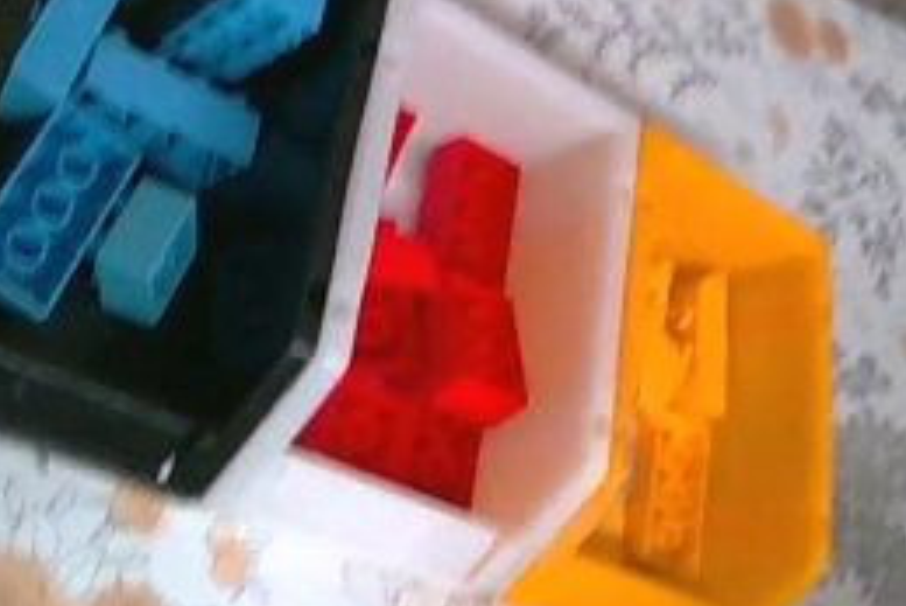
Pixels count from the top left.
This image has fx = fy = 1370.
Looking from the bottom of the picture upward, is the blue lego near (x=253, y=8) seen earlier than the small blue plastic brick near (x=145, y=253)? no
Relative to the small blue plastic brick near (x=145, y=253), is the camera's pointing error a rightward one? yes
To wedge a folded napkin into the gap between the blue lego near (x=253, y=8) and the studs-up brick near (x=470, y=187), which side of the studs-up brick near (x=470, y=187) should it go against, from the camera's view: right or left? left
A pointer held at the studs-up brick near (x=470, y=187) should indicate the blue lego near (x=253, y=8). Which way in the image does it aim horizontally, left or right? left
